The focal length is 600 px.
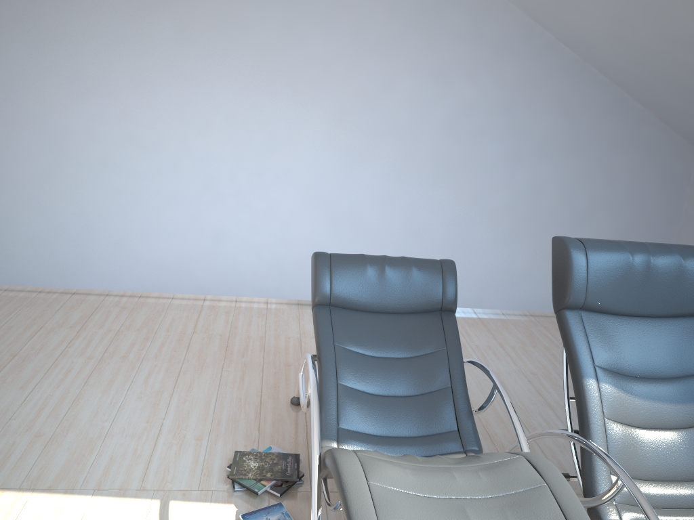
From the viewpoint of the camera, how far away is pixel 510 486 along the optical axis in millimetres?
1774

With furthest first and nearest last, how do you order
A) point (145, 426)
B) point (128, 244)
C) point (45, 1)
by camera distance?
1. point (128, 244)
2. point (45, 1)
3. point (145, 426)

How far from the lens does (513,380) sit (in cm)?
396

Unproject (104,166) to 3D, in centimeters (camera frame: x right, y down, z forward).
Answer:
(-179, -69, 443)

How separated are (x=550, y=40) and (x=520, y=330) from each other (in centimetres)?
223

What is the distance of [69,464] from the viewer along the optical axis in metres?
2.75

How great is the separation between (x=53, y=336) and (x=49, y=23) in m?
2.13

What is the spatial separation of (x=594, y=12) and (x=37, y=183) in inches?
156

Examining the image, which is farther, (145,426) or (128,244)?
(128,244)

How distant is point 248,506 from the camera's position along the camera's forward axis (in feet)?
8.50

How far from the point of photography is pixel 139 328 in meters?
4.20

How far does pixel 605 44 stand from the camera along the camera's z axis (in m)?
3.98

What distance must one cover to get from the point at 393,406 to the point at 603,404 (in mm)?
853

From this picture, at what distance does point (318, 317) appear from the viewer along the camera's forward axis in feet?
9.41

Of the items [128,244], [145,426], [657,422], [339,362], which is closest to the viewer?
[657,422]

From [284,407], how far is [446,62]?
2.76 m

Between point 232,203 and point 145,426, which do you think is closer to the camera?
point 145,426

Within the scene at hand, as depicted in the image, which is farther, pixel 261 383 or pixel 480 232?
pixel 480 232

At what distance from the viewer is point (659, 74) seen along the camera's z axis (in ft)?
12.7

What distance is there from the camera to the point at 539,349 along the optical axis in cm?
449

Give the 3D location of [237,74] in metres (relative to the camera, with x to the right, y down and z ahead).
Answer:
(-0.79, -1.34, 4.33)

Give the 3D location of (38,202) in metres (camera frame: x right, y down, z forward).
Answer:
(-2.28, -0.42, 4.46)

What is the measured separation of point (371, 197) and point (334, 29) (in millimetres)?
1261
